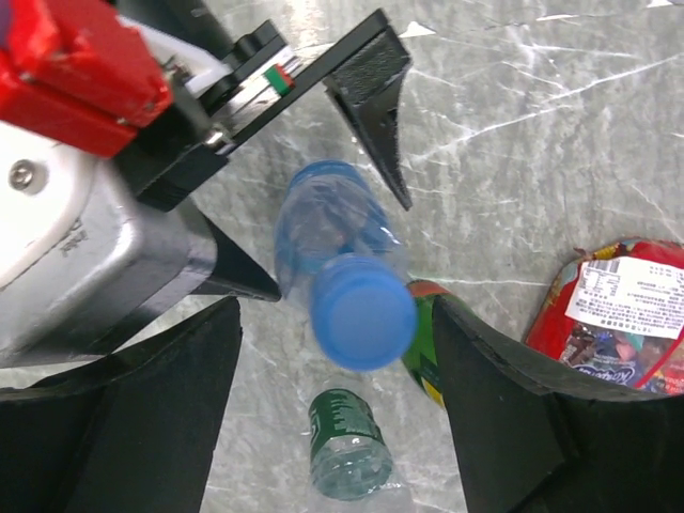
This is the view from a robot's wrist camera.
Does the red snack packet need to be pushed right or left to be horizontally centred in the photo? left
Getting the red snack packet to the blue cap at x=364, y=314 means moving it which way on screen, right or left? left
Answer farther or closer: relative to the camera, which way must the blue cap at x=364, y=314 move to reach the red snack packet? farther
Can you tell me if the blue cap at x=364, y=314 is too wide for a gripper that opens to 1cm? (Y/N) Y
